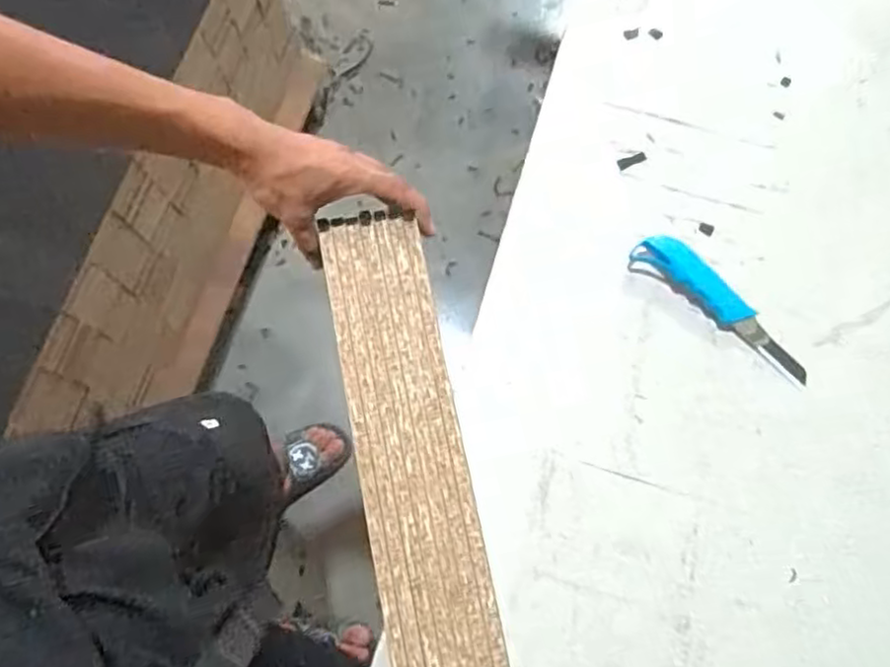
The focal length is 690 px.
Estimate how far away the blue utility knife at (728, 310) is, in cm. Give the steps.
Opposite edges: (631, 251), (806, 371)
Actual size parallel to the image plane ≈ 20.1 cm
Size in pixels = √((806 - 631)² + (371 - 251)²) = 212 px
Distance from the camera = focal length × actual size / size in pixels = 690 × 20.1 / 212 = 65.4 cm
